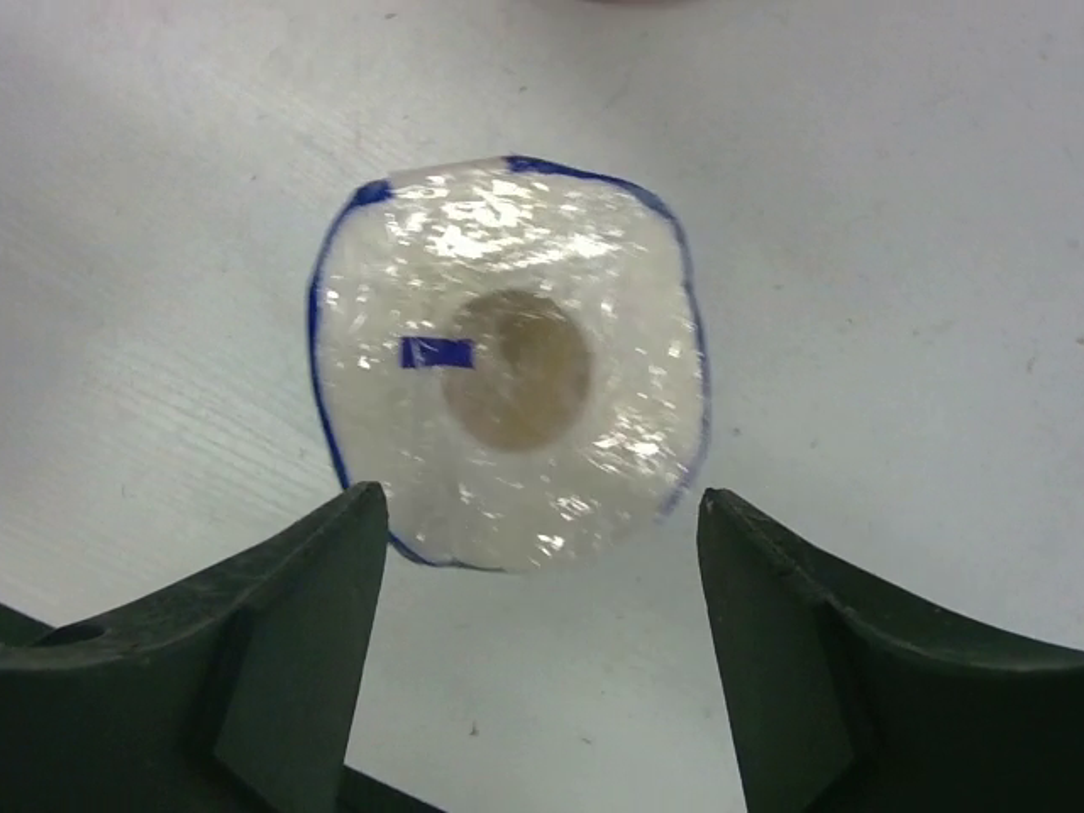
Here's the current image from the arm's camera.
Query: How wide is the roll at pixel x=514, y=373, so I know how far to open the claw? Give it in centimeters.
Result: approximately 9.7 centimeters
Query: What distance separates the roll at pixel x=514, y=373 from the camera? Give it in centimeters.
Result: approximately 18.2 centimeters
